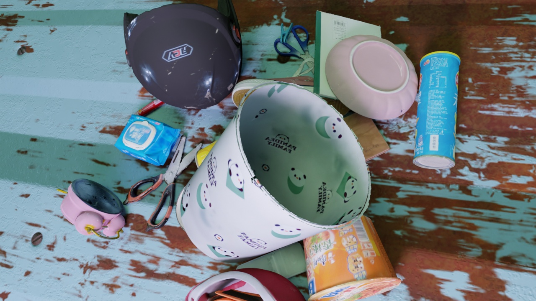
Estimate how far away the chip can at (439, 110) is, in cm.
71.0
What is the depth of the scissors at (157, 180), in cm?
84.1
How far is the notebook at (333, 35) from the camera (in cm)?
77.5
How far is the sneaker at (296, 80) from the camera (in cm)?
78.2
